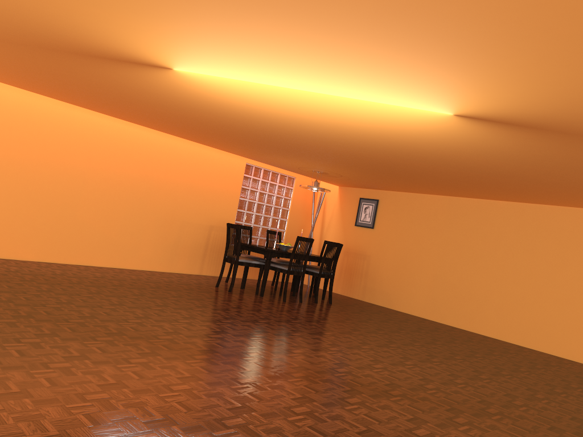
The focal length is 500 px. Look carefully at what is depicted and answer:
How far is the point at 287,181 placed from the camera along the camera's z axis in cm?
812

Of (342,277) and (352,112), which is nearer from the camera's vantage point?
(352,112)

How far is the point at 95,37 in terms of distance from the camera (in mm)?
2844

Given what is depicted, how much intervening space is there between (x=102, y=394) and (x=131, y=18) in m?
1.75

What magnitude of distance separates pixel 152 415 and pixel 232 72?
6.40 ft

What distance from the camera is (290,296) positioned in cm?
663

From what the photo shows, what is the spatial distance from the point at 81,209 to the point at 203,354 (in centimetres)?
345

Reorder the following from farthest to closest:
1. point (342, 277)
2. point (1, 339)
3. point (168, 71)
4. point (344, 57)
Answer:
point (342, 277) → point (168, 71) → point (1, 339) → point (344, 57)

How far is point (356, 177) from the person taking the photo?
6.78m

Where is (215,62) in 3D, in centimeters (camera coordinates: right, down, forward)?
(-44, -89, 289)

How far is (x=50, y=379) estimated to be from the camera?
224 cm

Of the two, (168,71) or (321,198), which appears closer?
(168,71)

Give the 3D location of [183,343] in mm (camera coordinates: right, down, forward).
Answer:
(-702, 809, 3268)

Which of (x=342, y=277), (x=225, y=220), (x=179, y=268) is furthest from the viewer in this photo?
(x=342, y=277)

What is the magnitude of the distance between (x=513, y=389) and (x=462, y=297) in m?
2.97

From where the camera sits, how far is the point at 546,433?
2.79 meters

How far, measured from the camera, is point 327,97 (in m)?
3.17

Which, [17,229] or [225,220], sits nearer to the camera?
[17,229]

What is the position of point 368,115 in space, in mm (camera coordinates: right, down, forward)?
(526, -701, 3445)

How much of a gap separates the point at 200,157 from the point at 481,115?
4.59m

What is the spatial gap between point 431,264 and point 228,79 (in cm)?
470

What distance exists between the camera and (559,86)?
2297mm

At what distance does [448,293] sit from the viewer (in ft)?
22.1
